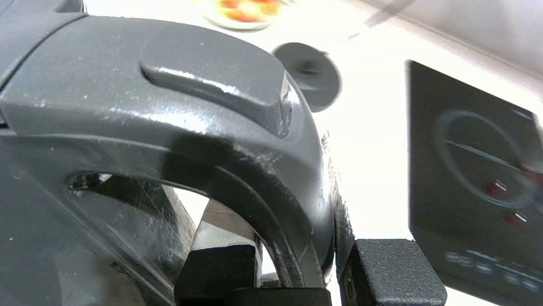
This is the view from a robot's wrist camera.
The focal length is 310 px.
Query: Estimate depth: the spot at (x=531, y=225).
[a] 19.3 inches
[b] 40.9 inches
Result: a
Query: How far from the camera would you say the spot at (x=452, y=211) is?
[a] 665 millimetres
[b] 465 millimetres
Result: b
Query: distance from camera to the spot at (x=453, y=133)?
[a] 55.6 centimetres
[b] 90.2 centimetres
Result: a
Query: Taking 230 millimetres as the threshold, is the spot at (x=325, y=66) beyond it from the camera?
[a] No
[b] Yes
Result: b
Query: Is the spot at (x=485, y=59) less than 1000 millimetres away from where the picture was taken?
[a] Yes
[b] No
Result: a
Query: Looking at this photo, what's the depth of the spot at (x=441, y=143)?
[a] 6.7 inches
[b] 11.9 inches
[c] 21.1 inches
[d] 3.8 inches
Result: c
